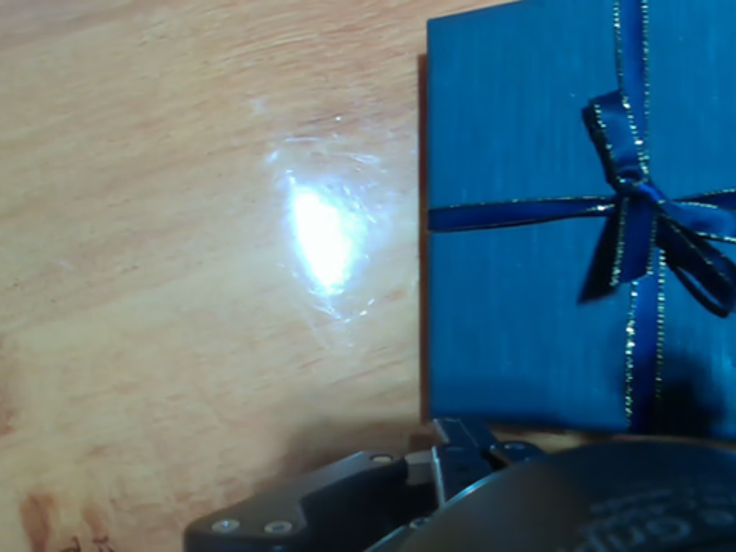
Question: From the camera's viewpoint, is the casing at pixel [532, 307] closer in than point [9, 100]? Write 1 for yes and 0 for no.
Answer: 1

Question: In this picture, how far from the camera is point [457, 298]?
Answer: 25.5 centimeters

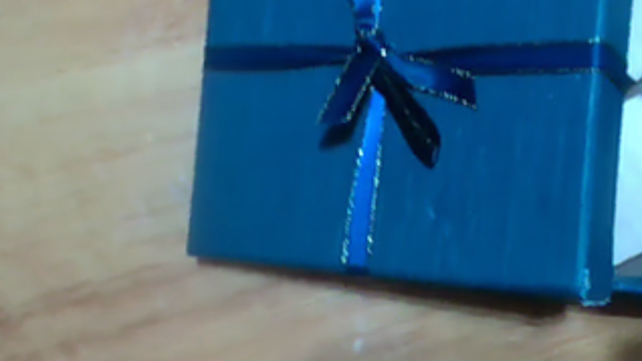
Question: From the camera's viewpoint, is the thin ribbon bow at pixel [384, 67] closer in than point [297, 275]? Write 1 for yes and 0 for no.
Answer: 1

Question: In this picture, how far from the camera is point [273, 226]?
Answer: 30.4 centimeters

